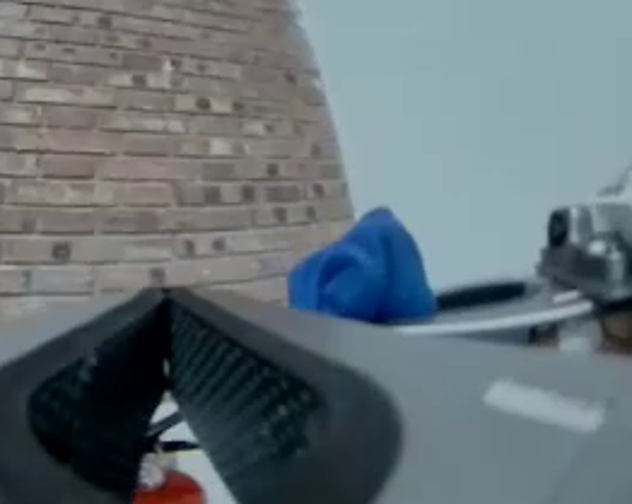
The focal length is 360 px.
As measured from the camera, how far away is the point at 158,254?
73.2 centimetres

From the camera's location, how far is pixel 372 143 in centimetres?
102.9

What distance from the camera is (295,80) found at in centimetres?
102.9

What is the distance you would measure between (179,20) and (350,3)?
21.32 inches

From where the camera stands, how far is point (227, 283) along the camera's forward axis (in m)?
0.843

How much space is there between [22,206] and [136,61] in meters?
0.439

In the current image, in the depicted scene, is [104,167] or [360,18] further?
[360,18]

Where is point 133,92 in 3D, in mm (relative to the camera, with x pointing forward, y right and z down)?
(694, -391, -346)

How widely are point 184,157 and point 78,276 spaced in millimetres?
353

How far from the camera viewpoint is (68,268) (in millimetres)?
607

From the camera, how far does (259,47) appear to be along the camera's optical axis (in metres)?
0.953

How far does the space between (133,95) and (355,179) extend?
25.71 inches

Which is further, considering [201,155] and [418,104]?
[418,104]

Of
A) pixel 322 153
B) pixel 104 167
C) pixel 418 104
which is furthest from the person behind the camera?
pixel 322 153

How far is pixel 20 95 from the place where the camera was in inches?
20.38

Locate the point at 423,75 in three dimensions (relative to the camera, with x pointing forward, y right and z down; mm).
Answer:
(907, 296, -411)

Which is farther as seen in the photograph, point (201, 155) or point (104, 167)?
point (201, 155)

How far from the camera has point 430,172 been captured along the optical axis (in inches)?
36.98

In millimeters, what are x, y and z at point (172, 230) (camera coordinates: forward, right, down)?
(755, -296, -35)

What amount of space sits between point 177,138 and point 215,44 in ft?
1.041

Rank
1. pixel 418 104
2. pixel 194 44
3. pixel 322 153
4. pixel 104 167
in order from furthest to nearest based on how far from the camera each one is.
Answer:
pixel 322 153
pixel 418 104
pixel 194 44
pixel 104 167

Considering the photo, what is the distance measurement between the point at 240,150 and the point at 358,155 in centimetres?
35.4

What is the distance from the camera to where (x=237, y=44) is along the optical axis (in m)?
0.901
